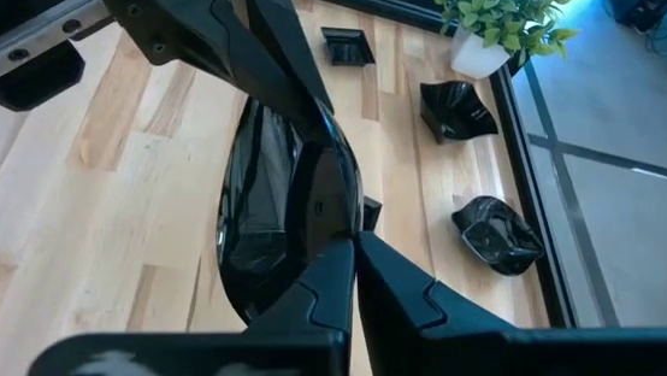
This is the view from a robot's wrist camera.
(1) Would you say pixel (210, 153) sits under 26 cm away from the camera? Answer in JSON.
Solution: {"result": false}
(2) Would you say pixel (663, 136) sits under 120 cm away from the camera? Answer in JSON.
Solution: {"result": false}
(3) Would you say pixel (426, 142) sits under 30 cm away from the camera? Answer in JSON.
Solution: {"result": false}
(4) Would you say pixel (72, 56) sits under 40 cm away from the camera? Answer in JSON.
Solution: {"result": true}
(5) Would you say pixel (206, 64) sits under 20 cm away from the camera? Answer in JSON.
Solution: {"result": true}
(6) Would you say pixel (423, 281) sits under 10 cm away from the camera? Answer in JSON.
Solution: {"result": true}
